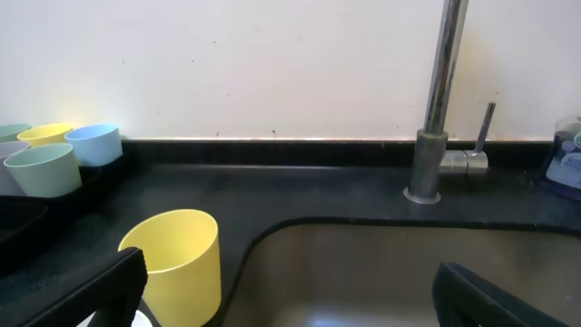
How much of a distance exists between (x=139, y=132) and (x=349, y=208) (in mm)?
390

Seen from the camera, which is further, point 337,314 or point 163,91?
point 163,91

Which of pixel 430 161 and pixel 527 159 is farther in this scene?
pixel 527 159

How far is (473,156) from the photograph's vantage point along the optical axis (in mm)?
384

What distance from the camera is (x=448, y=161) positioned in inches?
15.14

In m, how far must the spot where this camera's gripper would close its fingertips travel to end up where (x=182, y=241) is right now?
0.197

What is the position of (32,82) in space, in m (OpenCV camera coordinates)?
(-0.446, -0.146, 0.512)

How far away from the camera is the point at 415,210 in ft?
1.277

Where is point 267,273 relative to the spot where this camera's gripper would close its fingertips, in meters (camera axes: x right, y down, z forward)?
(-0.027, 0.098, 0.269)

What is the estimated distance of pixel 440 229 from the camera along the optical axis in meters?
0.371

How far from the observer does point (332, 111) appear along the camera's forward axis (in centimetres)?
47.7

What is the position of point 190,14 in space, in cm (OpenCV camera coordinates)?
(-14.7, -22.7, 44.0)

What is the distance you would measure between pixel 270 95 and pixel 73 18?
1.073 feet

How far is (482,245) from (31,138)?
66.5 centimetres

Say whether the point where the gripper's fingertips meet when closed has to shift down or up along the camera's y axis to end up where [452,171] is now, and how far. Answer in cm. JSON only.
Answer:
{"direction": "up", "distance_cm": 2.8}

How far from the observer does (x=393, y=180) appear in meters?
0.455

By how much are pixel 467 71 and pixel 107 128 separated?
1.931ft

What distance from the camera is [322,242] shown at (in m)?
0.393

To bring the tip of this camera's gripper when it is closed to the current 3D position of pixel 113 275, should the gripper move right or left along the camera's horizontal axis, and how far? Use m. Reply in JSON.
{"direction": "left", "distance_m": 0.048}

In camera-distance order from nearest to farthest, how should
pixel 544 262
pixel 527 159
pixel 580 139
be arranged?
pixel 544 262, pixel 580 139, pixel 527 159

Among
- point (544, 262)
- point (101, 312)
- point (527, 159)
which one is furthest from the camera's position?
point (527, 159)

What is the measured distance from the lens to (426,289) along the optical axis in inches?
15.97

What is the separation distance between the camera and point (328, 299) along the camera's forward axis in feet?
1.399

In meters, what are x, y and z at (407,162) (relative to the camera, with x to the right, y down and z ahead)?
(0.192, -0.007, 0.483)

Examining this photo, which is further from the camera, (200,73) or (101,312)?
(200,73)

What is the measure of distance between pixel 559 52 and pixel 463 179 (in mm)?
229

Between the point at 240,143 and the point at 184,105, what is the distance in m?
0.113
